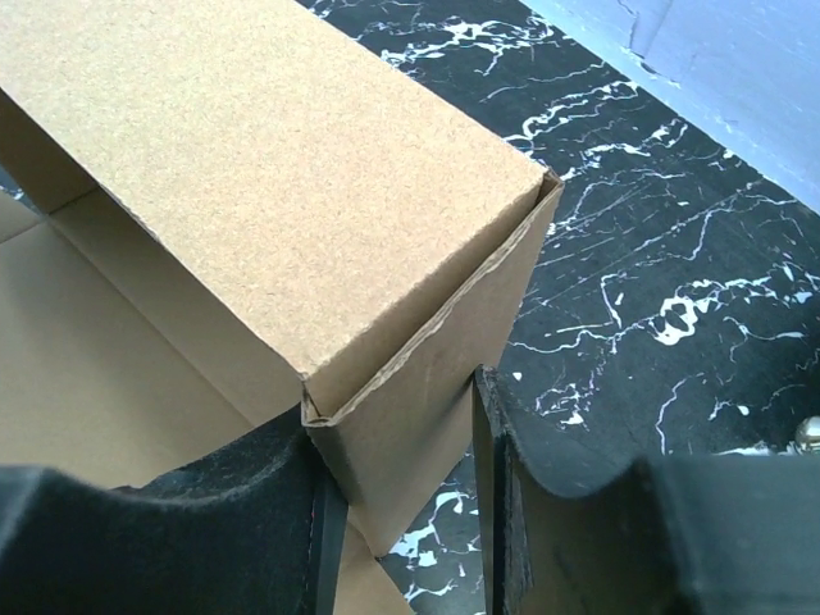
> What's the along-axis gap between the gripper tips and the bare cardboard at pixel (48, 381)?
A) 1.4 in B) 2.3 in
B) 2.3 in
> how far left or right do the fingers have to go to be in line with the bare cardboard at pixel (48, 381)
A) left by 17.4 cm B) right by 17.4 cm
A) left by 17.4 cm
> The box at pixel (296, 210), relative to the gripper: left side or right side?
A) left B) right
A) left
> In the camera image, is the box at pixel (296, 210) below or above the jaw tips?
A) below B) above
B) above
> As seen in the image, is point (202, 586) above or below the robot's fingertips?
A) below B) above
A) below
